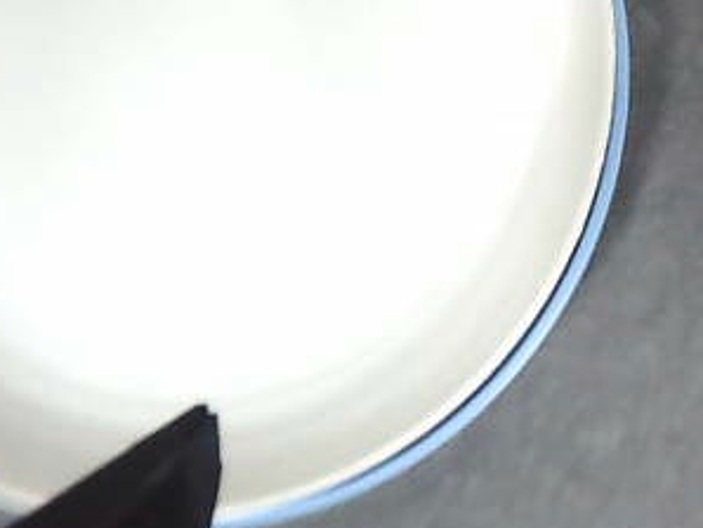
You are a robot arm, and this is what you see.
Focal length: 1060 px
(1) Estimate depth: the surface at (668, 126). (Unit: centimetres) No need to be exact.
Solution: The surface at (668, 126) sits about 25 cm away.
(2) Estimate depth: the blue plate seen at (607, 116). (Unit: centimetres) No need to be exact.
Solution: The blue plate seen at (607, 116) sits about 23 cm away.
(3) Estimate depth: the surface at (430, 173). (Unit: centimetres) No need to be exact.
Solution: The surface at (430, 173) sits about 25 cm away.
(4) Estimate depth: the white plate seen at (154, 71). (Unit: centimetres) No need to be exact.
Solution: The white plate seen at (154, 71) sits about 27 cm away.
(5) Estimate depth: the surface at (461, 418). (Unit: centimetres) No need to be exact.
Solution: The surface at (461, 418) sits about 24 cm away.
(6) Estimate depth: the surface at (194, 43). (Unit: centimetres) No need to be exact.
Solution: The surface at (194, 43) sits about 27 cm away.
